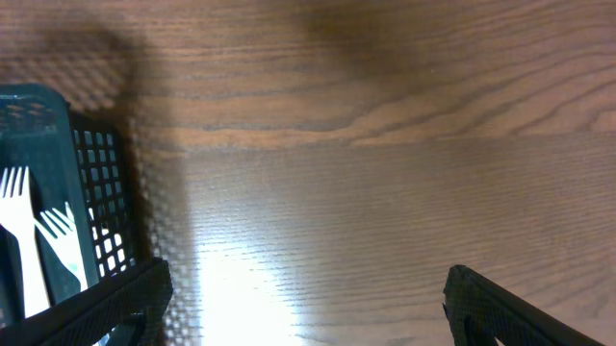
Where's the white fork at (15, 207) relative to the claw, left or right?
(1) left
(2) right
1
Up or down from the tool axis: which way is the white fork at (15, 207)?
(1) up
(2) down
2
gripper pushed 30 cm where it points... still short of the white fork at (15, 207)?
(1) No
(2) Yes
1
